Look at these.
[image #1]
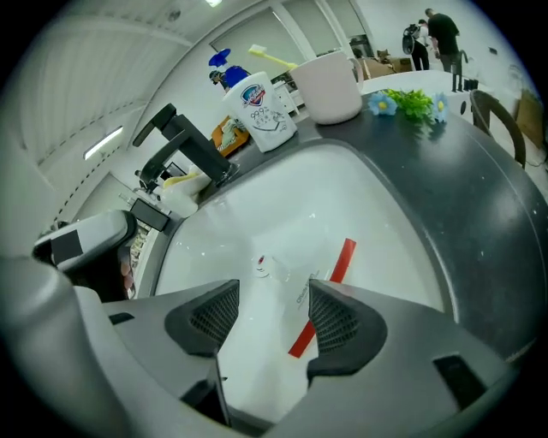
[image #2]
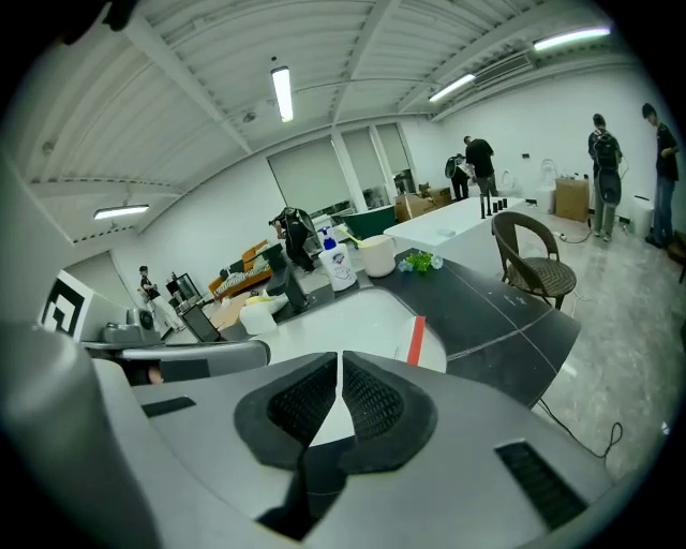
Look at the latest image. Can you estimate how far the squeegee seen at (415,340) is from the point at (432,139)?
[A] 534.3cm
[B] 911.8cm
A
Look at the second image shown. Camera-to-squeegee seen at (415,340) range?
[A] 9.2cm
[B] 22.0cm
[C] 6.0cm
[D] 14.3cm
B
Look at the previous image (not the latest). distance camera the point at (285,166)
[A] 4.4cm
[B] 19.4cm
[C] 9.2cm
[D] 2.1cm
B
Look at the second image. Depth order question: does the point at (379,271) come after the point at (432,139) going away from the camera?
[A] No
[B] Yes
A
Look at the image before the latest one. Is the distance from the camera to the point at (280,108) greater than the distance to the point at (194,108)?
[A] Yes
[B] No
B
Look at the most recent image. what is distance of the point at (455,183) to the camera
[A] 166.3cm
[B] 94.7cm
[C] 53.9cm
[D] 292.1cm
D
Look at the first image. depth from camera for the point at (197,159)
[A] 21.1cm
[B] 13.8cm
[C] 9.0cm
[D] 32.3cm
A
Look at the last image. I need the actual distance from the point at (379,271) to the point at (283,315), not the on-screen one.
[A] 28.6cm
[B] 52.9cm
A
